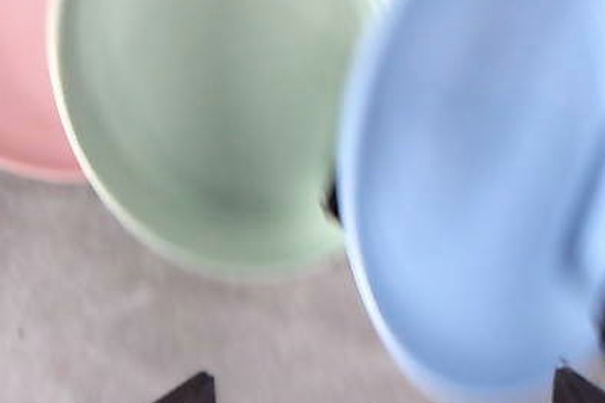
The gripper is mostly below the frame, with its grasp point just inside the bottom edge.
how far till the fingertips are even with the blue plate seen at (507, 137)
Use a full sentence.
The remaining forward travel before the fingers are even with the blue plate seen at (507, 137) is 19.8 centimetres.

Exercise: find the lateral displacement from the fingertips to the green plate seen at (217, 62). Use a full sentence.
To line the gripper up with the green plate seen at (217, 62), it needs to move 7.8 centimetres left.

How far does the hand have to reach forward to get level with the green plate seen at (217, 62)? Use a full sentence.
The approach depth from the fingertips to the green plate seen at (217, 62) is about 23.1 centimetres.

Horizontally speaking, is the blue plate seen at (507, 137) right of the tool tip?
Yes.

